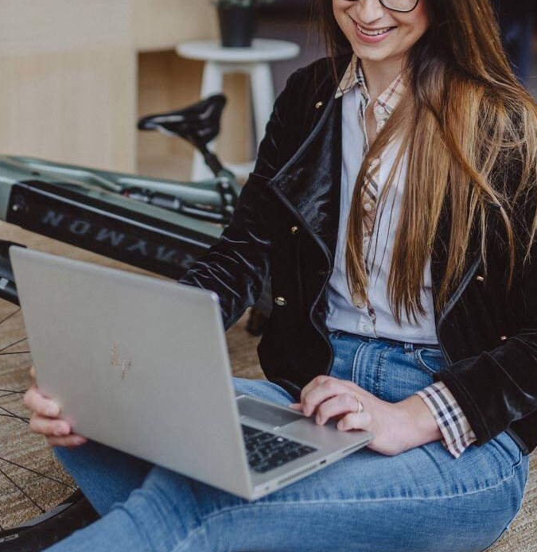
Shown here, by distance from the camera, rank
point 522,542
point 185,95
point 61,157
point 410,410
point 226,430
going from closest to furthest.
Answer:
point 226,430 → point 410,410 → point 522,542 → point 61,157 → point 185,95

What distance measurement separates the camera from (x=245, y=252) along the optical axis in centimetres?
159

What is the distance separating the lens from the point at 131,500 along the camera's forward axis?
1.28 m

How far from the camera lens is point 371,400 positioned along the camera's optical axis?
1.35 meters

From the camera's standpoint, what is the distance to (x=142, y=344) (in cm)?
119

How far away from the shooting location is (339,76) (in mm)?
1572

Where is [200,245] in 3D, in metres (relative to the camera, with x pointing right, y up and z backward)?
(-0.13, 0.06, -2.15)

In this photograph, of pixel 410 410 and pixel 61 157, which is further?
pixel 61 157

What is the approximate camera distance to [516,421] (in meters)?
1.48

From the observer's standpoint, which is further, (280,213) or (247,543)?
(280,213)

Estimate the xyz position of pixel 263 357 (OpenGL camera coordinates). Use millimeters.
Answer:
(-7, -115, -1631)

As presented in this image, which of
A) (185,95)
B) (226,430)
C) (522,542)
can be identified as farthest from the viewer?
(185,95)

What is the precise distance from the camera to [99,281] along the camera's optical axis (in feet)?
3.88

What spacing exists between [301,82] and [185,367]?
24.0 inches

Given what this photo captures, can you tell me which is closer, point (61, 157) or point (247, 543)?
point (247, 543)

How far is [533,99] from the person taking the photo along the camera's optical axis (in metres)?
1.45

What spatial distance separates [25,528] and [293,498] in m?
0.39

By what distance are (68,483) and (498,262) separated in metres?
0.84

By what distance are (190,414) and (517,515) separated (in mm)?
787

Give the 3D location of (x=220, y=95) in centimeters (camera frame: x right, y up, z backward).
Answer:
(-11, 41, -264)

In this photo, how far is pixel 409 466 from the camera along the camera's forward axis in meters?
1.38

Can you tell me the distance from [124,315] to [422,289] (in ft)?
1.49

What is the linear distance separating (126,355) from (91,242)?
1029 millimetres
